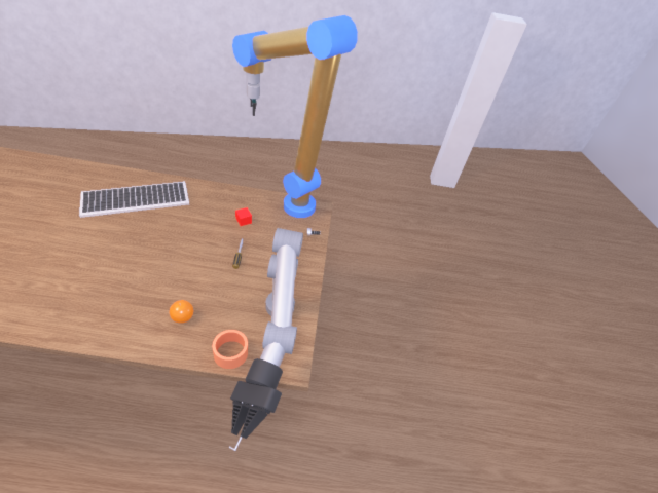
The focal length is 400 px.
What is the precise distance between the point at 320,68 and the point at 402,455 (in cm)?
169.5

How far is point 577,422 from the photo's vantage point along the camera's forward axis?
6.921 feet

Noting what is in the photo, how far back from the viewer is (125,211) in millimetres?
1425

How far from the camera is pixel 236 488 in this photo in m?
1.70

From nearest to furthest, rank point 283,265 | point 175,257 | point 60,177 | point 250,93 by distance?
1. point 283,265
2. point 175,257
3. point 250,93
4. point 60,177

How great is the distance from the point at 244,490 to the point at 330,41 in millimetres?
1727

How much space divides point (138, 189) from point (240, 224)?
0.41 m

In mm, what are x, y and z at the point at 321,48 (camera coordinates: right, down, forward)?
(-20, -525, 1070)

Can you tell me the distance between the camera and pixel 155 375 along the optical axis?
1987 mm

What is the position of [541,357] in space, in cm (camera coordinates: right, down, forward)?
(124.3, 65.3, 236.2)

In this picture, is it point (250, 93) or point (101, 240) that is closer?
point (101, 240)

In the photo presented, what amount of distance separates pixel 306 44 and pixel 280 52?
0.432ft

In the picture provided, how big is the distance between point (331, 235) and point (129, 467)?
1753 mm

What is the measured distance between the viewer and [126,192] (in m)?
1.48

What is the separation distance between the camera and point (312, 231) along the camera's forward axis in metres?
1.46

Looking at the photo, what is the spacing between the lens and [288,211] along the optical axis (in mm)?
1522

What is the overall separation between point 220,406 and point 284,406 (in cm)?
30.3

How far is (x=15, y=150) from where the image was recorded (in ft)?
5.20

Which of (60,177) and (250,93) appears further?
(60,177)

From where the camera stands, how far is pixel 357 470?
1808mm

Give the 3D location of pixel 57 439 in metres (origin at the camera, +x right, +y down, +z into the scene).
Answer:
(-1.172, 0.830, 1.738)

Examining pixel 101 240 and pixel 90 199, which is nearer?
pixel 101 240

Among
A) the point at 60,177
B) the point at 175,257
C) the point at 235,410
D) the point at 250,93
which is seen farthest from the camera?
the point at 60,177
